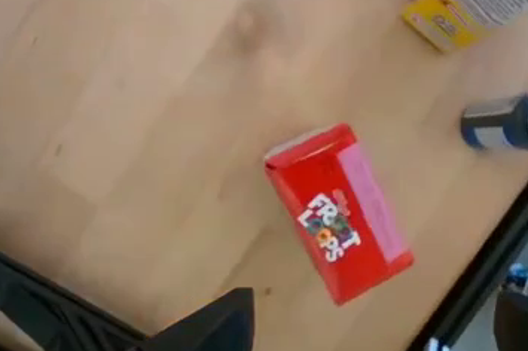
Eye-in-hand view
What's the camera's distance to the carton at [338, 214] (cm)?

21 centimetres, roughly.

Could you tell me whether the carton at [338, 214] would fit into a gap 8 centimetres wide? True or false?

True

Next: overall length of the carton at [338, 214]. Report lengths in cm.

It measures roughly 7 centimetres.

